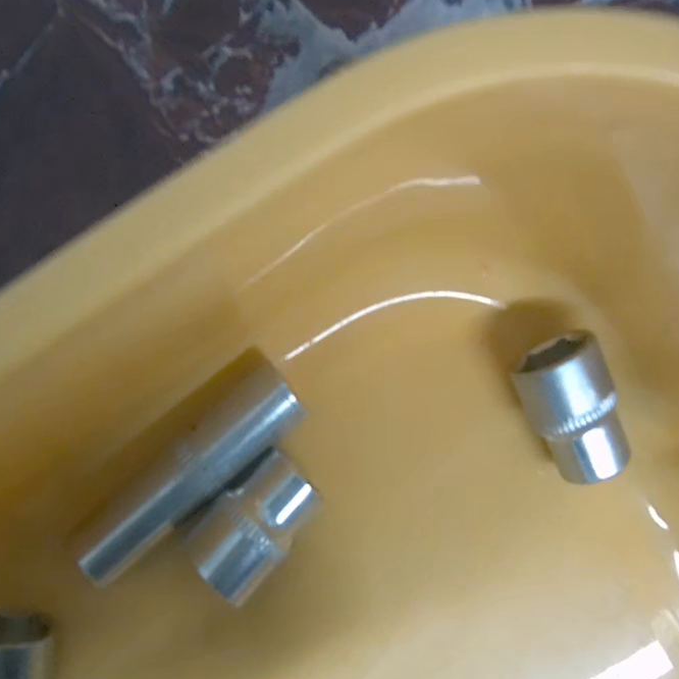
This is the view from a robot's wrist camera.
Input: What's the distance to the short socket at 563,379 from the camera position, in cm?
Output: 11.7cm
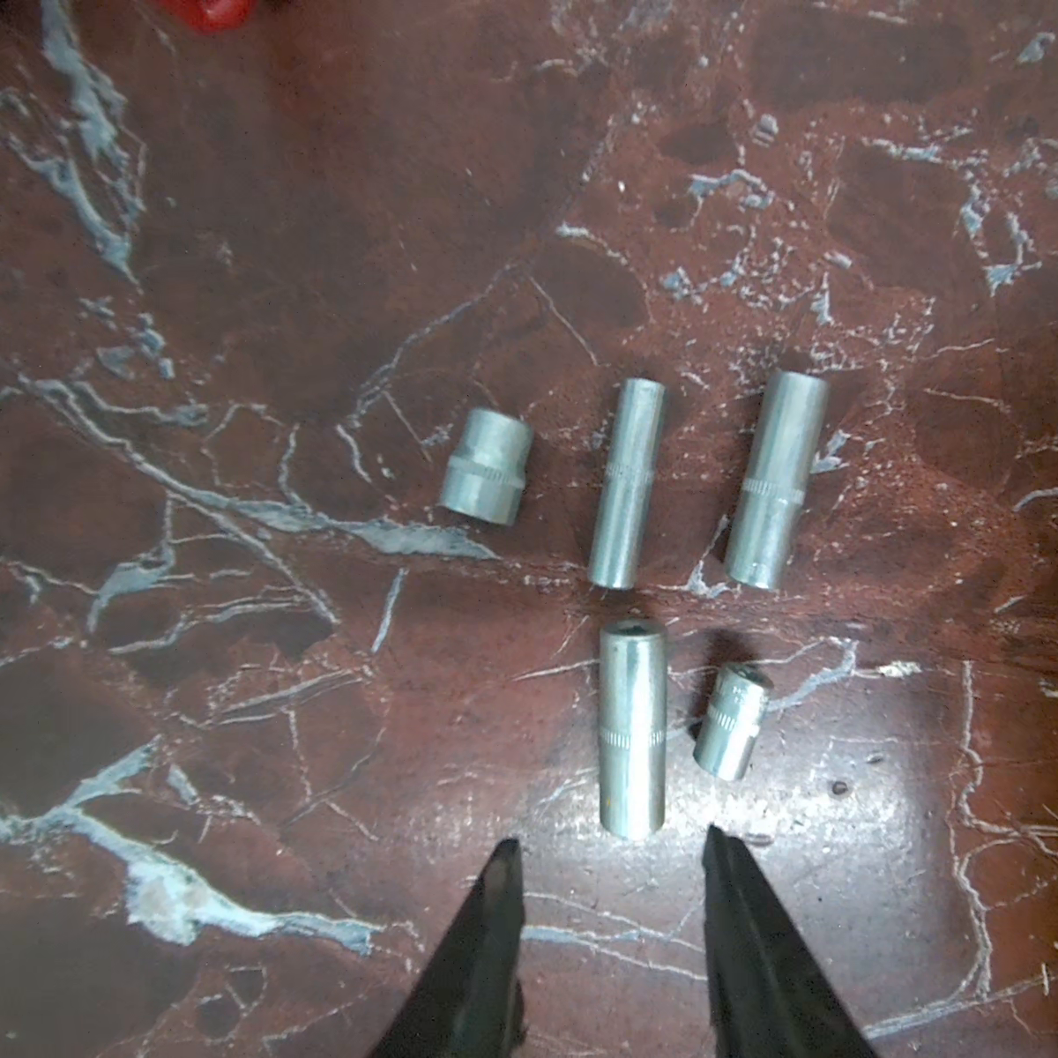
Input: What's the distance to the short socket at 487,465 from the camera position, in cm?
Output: 13.3cm
